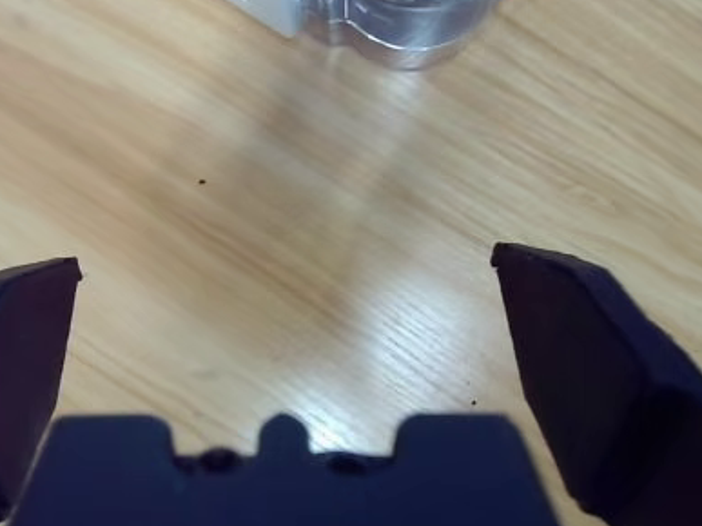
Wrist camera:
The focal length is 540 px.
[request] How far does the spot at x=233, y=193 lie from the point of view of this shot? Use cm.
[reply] ~24.5 cm.
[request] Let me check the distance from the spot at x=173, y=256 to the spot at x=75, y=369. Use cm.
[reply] ~7.5 cm.
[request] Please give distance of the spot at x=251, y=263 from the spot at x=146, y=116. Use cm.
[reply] ~8.3 cm.
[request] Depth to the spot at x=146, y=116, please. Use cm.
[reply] ~24.2 cm.
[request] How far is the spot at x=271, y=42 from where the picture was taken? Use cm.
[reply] ~24.1 cm.
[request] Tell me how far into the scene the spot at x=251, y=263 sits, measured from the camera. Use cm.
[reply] ~24.7 cm.
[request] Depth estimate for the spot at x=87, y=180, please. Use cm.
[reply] ~24.3 cm.
